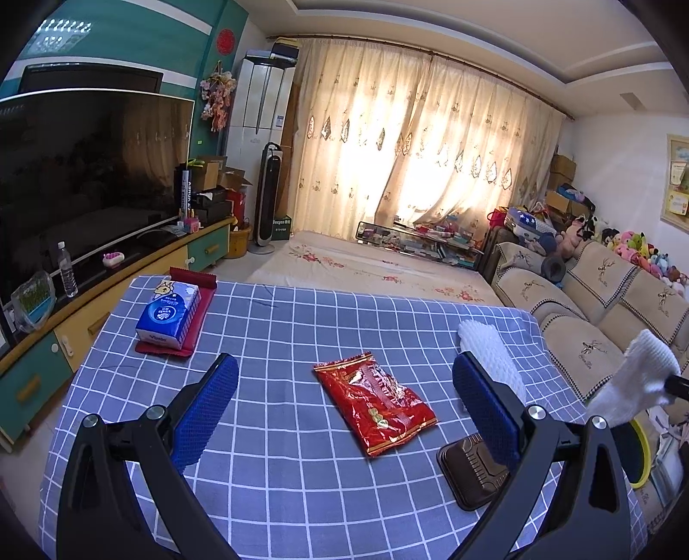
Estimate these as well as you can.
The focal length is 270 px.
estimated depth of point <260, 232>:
2252 mm
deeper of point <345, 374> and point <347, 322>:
Point <347, 322>
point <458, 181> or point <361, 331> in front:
Point <361, 331>
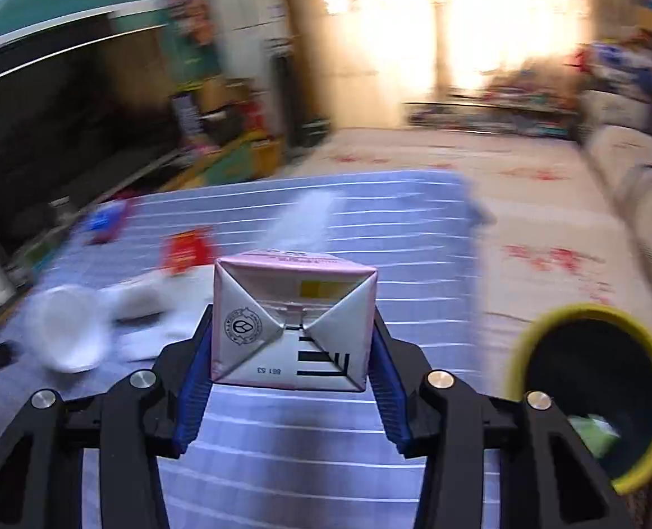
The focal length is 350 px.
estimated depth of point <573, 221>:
1194 mm
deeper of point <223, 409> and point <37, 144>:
Point <37, 144>
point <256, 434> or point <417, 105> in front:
Point <256, 434>
